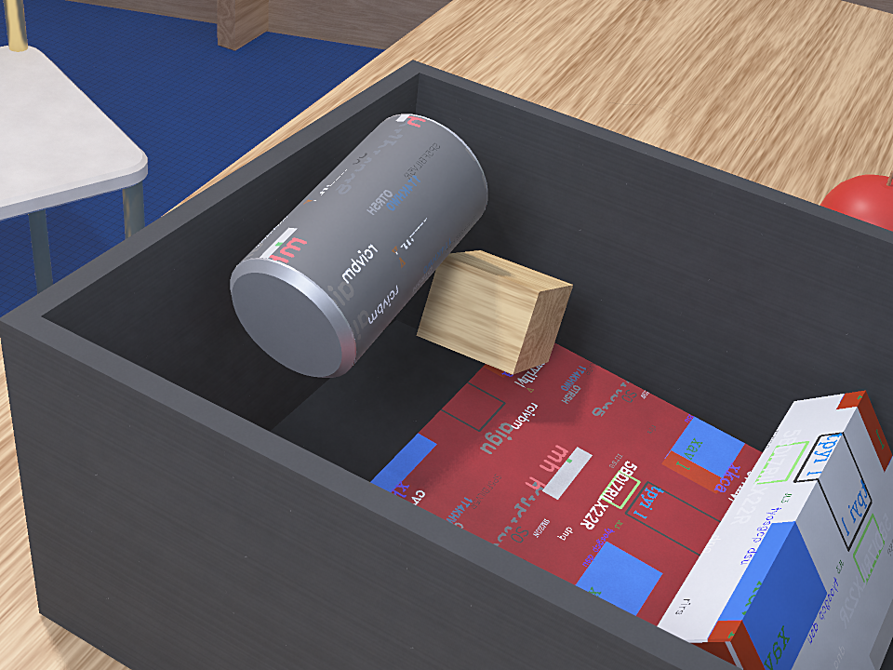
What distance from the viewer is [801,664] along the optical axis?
1.736ft

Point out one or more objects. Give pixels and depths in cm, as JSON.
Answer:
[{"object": "block", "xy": [494, 311], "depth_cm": 61.3}]

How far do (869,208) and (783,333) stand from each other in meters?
0.227

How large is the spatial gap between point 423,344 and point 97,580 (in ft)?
0.925

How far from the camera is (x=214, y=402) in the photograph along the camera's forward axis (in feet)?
2.088

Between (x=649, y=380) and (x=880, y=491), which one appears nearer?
(x=880, y=491)

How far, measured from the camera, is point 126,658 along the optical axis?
570mm

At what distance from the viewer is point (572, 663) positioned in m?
0.414

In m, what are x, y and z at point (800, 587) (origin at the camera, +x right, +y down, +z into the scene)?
(0.149, 0.106, 0.540)

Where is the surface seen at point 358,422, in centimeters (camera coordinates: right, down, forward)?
(-4.9, 4.8, 71.5)

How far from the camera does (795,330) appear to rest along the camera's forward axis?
0.650 meters

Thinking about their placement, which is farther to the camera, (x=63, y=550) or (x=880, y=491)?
(x=880, y=491)

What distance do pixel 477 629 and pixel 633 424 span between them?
226 mm

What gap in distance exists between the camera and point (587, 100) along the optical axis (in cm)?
106.7

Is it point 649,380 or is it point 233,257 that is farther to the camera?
point 649,380

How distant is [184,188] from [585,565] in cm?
210.1

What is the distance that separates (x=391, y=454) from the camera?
697 millimetres

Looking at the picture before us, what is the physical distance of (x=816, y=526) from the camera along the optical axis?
0.560 meters
